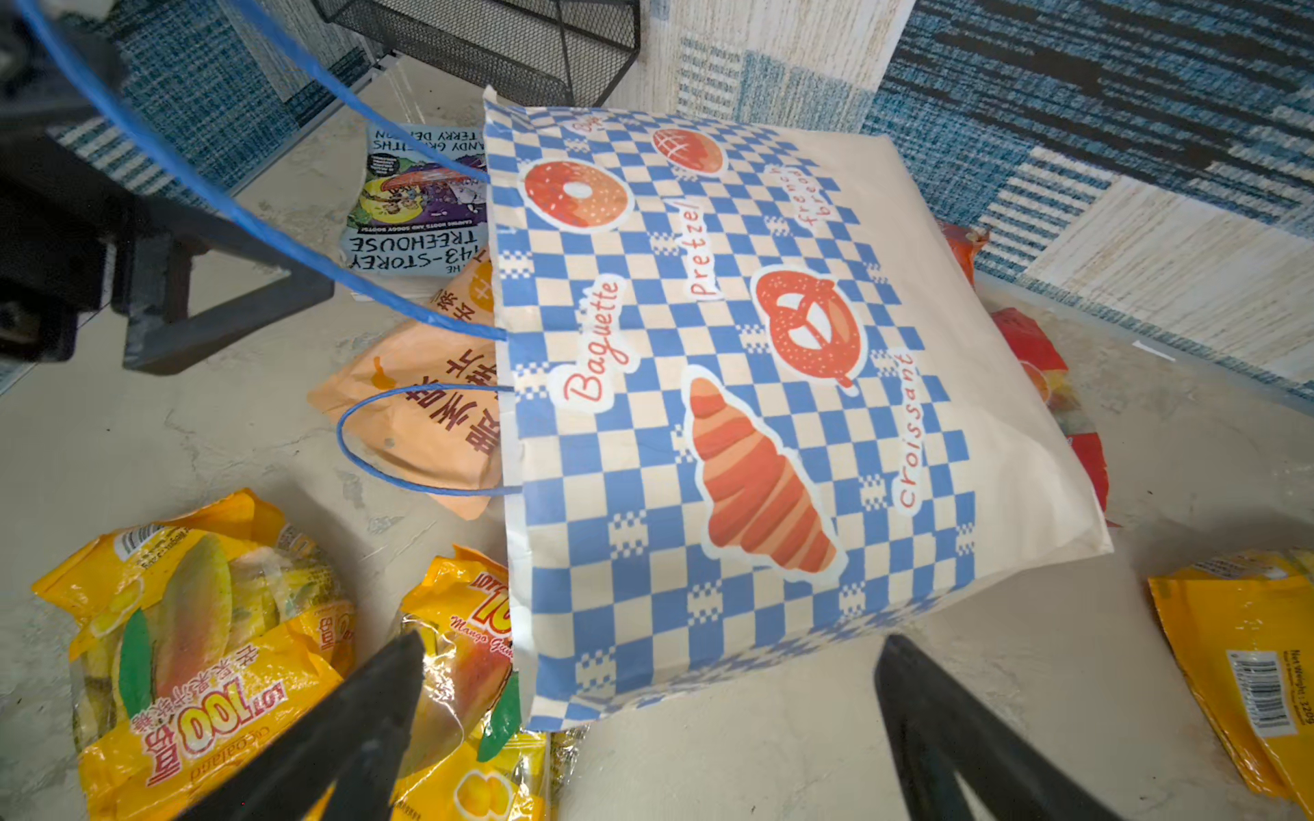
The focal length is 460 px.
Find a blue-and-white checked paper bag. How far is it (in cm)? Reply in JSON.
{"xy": [787, 454], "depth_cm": 17.0}
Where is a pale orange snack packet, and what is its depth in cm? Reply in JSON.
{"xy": [431, 432], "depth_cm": 34.7}
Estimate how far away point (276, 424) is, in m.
0.40
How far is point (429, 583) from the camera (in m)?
0.30
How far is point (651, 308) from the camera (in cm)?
17.9
